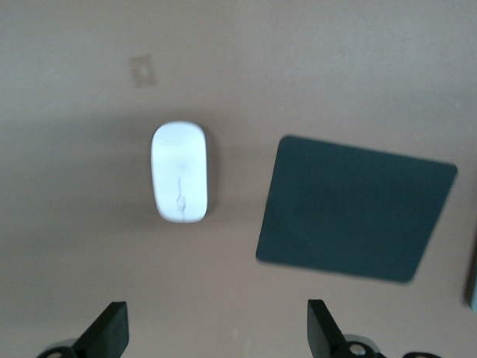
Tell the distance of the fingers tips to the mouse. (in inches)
approximately 7.7 in

